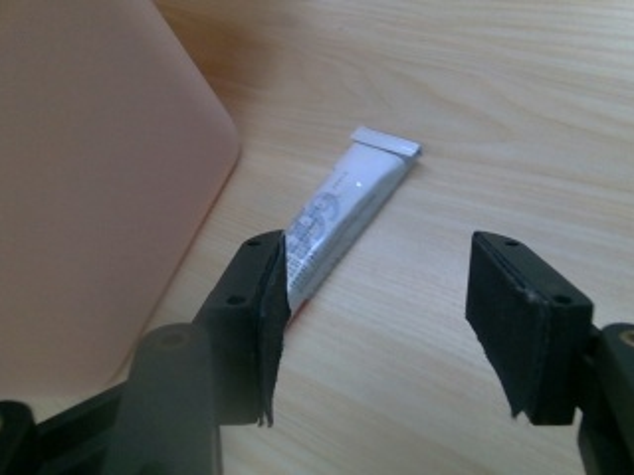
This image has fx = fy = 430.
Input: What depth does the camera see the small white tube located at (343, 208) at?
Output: 7.0 inches
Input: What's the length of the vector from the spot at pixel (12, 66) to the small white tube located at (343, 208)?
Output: 4.5 inches
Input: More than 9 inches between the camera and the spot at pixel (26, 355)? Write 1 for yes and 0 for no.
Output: 0
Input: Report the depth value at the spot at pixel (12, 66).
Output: 4.6 inches
